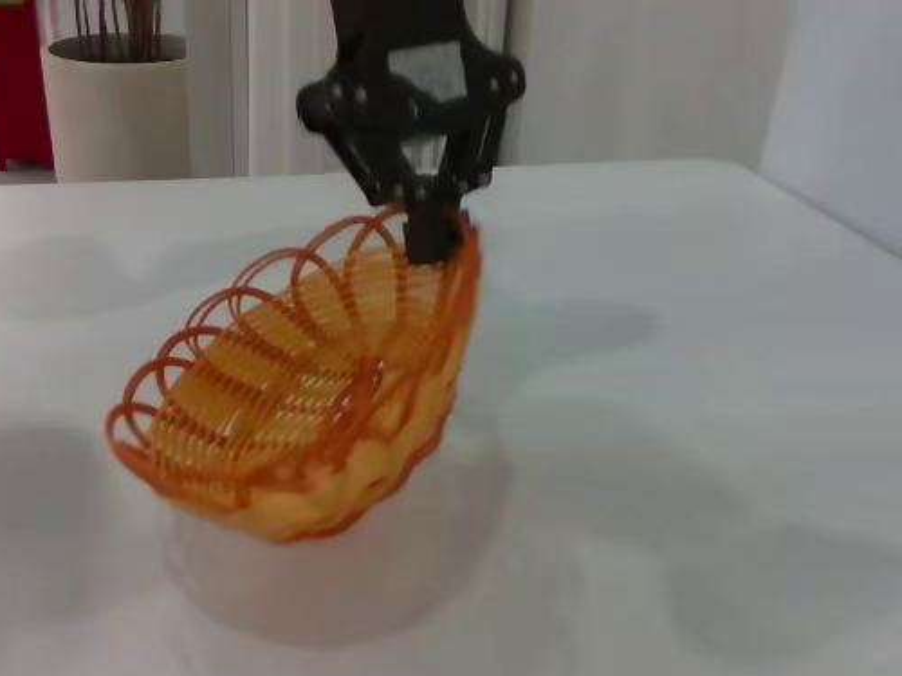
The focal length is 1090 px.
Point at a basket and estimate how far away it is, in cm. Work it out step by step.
Pixel: (294, 404)
Endpoints: (191, 510), (466, 220)
Span in the image = sqrt((466 - 191)^2 + (510 - 220)^2) = 400 px
Actual span ≈ 15.5 cm
Distance = focal length * actual span / span in the image = 1090 * 15.5 / 400 = 42.2 cm
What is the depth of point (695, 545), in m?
0.415
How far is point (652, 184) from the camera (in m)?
0.808
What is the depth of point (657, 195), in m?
0.787
